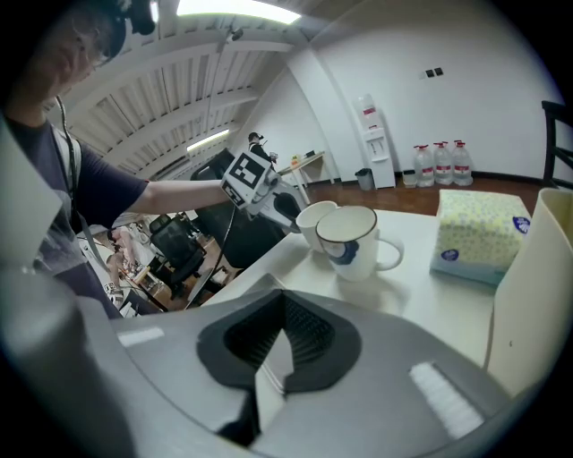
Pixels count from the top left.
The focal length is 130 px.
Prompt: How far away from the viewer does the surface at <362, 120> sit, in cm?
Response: About 140.6 cm from the camera.

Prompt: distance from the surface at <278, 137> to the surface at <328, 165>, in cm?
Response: My estimate is 145.5 cm.

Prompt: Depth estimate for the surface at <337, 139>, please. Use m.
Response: The depth is 2.004 m.

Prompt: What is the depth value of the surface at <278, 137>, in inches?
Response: The depth is 119.2 in.

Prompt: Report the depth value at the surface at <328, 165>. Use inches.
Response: I'd estimate 105.5 in.

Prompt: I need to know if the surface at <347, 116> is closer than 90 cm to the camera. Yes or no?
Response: no

